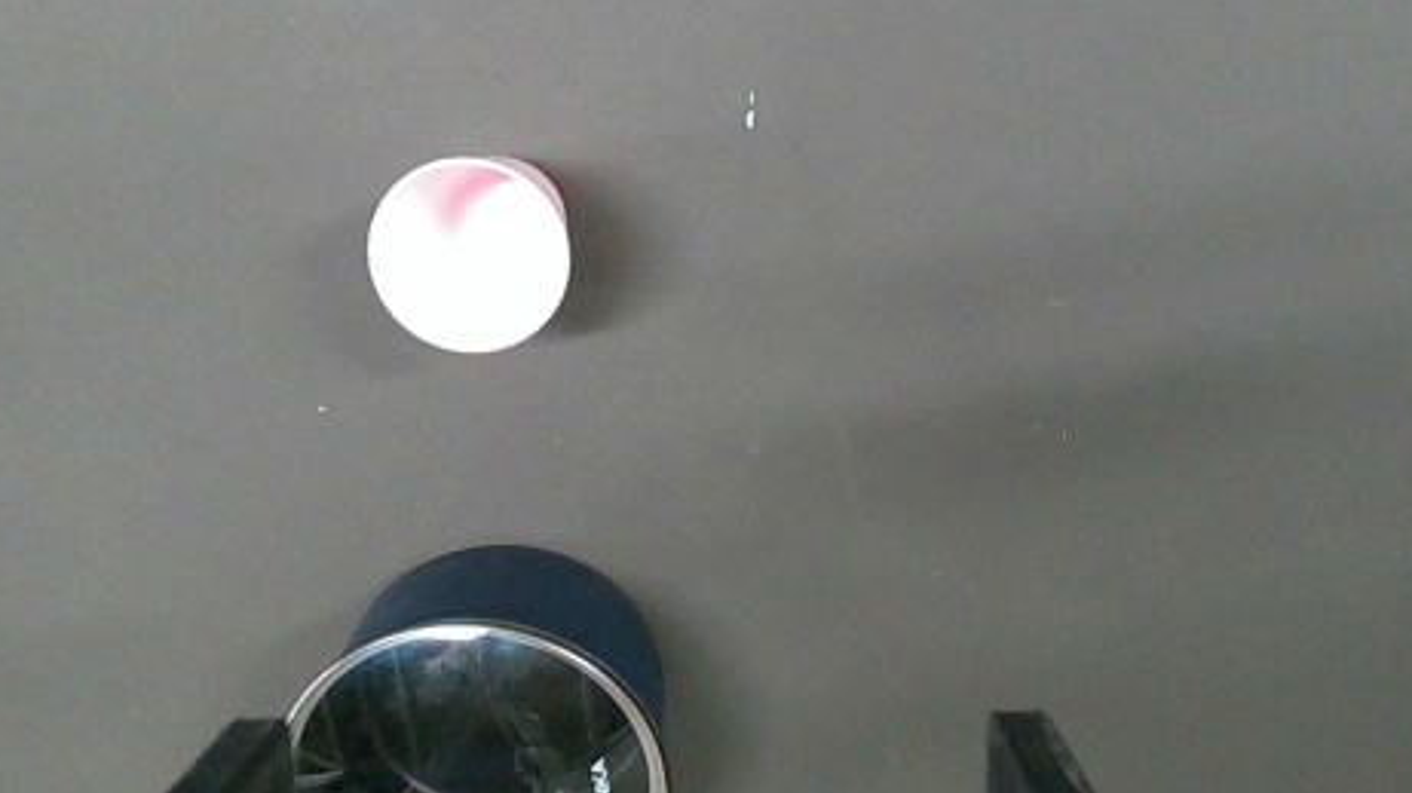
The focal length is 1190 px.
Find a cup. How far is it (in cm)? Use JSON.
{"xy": [473, 258], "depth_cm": 46.5}
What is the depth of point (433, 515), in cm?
57.3
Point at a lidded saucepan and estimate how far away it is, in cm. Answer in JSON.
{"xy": [485, 773], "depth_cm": 53.2}
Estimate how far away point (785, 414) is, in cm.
56.0
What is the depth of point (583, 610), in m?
0.541
